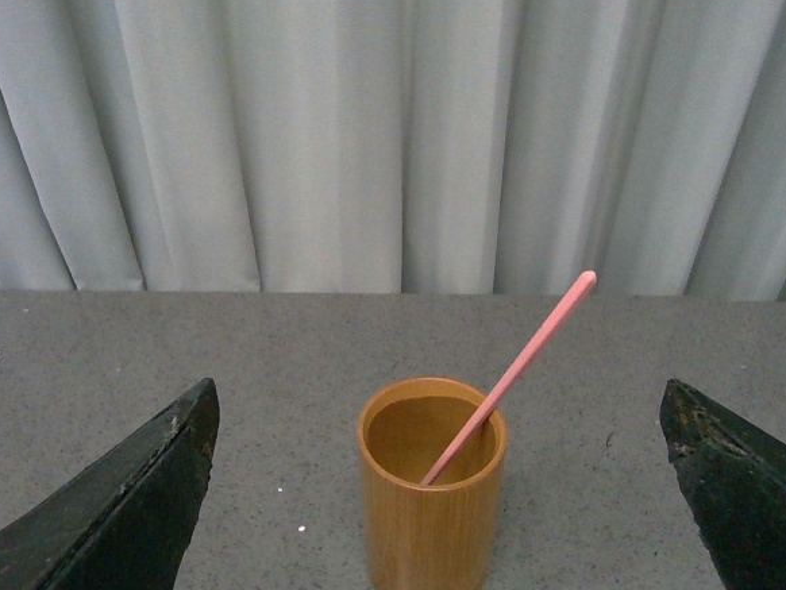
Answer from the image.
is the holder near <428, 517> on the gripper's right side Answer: Yes
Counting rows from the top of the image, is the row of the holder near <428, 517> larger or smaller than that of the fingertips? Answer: Larger
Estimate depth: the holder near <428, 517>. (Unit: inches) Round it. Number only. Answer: 11
